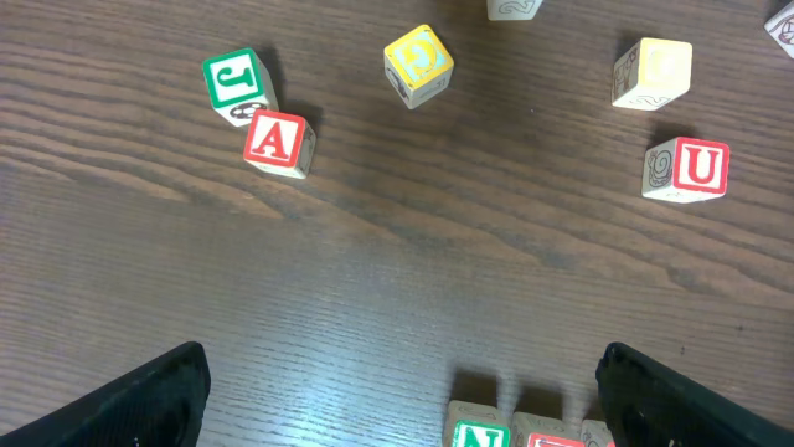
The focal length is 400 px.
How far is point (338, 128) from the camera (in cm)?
25.5
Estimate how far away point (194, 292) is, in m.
0.25
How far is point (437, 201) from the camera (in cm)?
25.2
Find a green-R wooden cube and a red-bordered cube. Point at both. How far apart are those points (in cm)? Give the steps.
Green-R wooden cube: pixel (236, 70), depth ≈ 22.6 cm
Red-bordered cube: pixel (282, 138), depth ≈ 22.3 cm
Gap in the image plane ≈ 4.8 cm
Depth gap = 22.6 - 22.3 = 0.3 cm
Distance = √(gap in the image plane² + depth gap²) = √(4.8² + 0.3²) = 4.8 cm
